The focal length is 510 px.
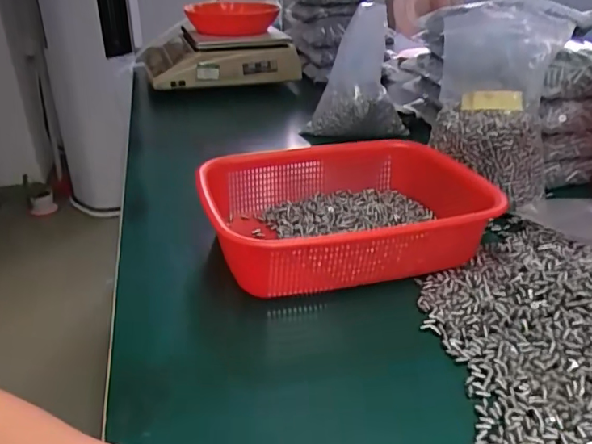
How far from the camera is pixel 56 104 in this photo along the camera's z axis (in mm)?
2062

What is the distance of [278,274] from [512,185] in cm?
31.4

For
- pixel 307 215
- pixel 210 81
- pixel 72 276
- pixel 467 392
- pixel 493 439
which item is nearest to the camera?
pixel 493 439

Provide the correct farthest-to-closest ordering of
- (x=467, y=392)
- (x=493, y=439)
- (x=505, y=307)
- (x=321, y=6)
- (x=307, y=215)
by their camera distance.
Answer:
1. (x=321, y=6)
2. (x=307, y=215)
3. (x=505, y=307)
4. (x=467, y=392)
5. (x=493, y=439)

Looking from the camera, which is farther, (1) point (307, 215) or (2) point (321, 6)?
(2) point (321, 6)

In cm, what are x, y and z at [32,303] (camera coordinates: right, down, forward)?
(-107.1, 33.4, 200.4)

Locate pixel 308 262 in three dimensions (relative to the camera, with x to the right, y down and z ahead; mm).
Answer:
(10, 36, 449)

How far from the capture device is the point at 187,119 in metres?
1.084

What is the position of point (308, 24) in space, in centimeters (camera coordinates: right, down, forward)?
(2.8, -47.8, 123.9)

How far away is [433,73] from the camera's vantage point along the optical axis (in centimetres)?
92.8

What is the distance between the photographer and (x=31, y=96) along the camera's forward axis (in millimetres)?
1977

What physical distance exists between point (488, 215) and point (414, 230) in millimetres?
79

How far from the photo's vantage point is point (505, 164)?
23.10 inches

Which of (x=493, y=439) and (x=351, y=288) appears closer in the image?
(x=493, y=439)

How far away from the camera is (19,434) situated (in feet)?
0.911

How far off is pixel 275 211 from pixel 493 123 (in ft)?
0.857

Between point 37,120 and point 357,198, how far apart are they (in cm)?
184.1

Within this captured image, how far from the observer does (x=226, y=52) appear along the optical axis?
42.78 inches

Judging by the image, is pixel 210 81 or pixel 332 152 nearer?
pixel 332 152

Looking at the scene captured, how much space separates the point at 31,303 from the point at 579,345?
6.793 ft

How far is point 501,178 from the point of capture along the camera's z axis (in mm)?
596

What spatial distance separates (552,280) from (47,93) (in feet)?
6.735

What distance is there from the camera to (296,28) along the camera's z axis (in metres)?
1.326
